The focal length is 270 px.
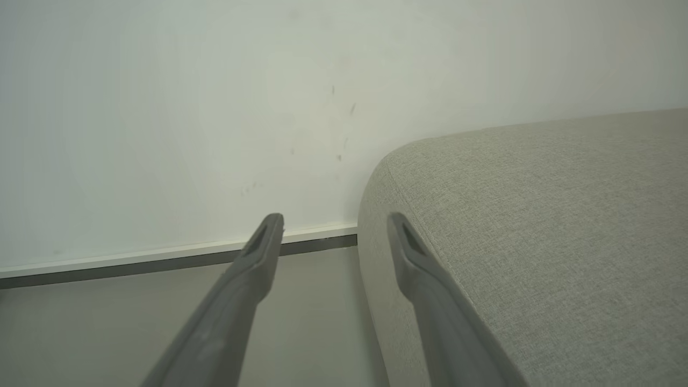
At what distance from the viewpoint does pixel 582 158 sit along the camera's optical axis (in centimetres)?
25.2

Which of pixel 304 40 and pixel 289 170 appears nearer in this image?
pixel 304 40

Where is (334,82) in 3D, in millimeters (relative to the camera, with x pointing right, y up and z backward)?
(-17, 220, -430)

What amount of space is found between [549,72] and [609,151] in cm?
29.6

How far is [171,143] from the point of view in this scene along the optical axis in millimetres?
454

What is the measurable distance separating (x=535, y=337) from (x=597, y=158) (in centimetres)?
22.2

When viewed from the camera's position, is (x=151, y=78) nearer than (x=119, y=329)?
Yes

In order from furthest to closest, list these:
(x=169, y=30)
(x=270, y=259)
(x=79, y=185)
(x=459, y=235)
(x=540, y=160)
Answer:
(x=79, y=185), (x=169, y=30), (x=540, y=160), (x=459, y=235), (x=270, y=259)

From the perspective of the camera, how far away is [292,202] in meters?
0.56

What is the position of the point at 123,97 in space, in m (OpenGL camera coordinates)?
(-0.358, 0.188, -0.402)

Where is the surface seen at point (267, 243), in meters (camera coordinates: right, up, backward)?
(-0.028, -0.011, -0.093)

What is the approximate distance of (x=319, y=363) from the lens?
44.4 centimetres

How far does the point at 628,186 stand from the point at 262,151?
19.53 inches

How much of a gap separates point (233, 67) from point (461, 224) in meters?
0.41

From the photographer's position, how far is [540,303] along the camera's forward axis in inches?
6.08

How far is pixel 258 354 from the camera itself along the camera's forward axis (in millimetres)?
460

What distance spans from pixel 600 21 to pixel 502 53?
0.18 meters

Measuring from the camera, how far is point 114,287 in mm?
585

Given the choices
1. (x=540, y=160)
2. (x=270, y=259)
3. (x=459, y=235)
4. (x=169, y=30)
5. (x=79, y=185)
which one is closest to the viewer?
(x=270, y=259)

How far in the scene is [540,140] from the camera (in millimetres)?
296

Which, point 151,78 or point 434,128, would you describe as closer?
point 151,78

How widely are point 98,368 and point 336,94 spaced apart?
25.96 inches

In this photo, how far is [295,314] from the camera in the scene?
0.52 metres
